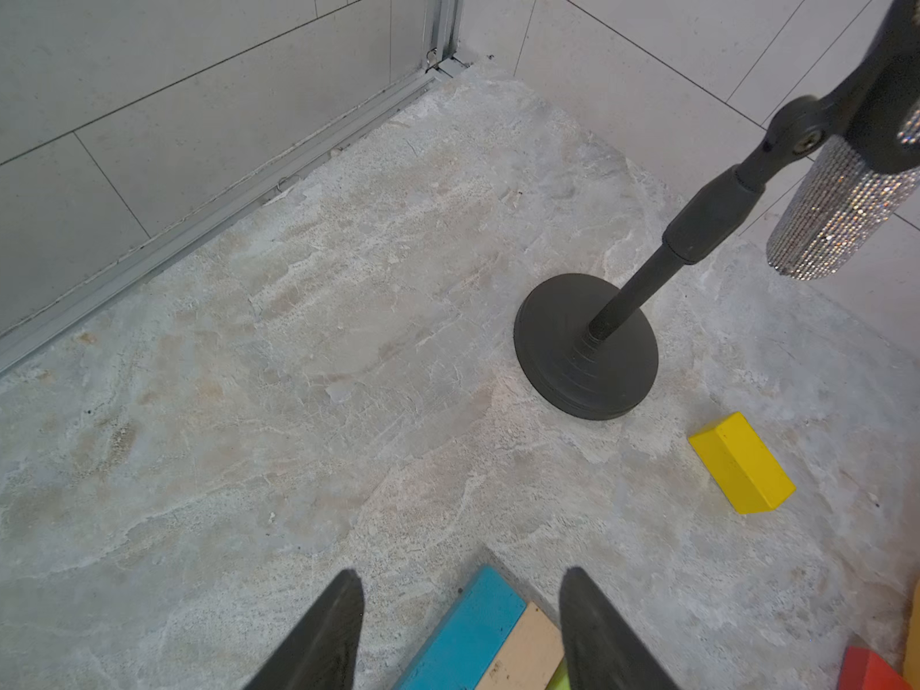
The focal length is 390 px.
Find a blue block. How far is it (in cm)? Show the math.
Location: (450, 664)
Opposite edges: (438, 625), (490, 662)
Size in the image = √((490 − 438)² + (662 − 625)²) = 64 px
Actual size ≈ 3.1 cm
Distance = focal length × actual size ÷ size in the image = 390 × 3.1 ÷ 64 = 18.9 cm
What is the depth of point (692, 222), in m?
0.181
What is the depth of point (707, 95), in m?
0.350
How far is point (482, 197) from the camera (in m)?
0.338
